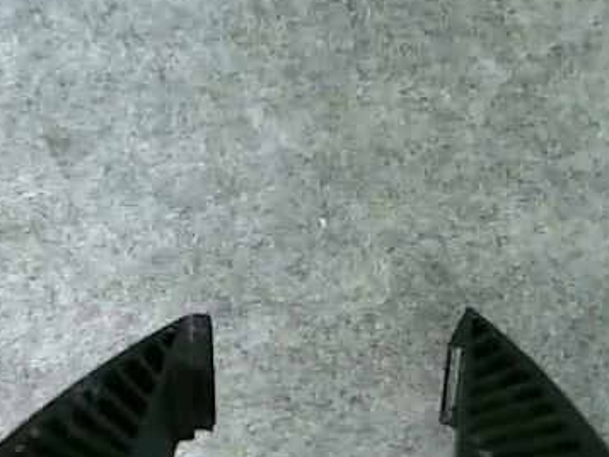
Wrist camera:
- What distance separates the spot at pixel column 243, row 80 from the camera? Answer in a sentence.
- I'd estimate 7 inches.
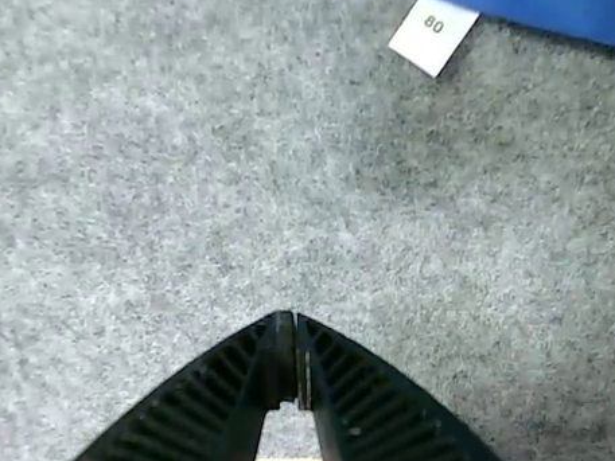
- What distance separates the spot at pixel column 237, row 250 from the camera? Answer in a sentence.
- I'd estimate 7 inches.
